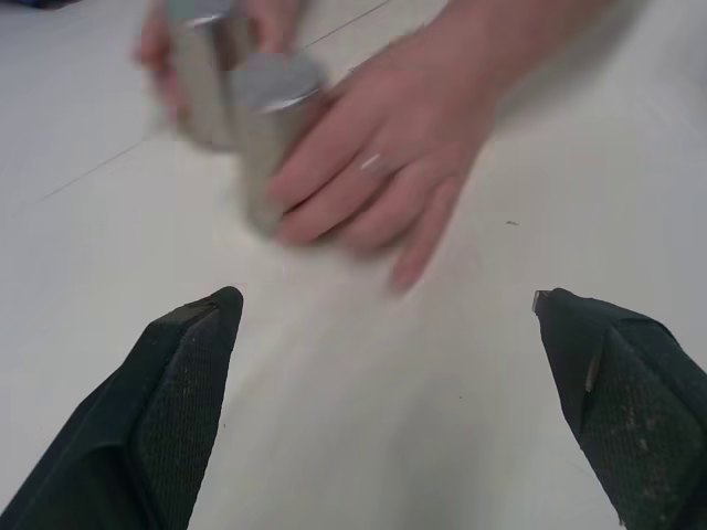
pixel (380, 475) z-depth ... 17 centimetres
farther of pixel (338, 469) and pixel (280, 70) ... pixel (280, 70)
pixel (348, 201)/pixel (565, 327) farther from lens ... pixel (348, 201)
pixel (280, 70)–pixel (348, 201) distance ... 7 centimetres
